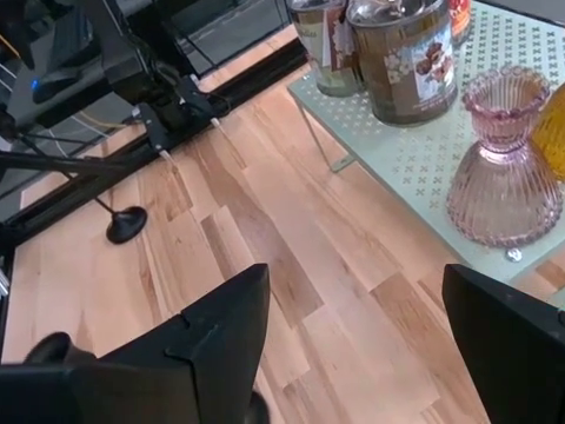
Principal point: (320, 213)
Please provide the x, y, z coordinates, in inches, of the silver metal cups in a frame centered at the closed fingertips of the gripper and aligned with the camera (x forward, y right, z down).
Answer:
(6.4, 1.6, -5.2)
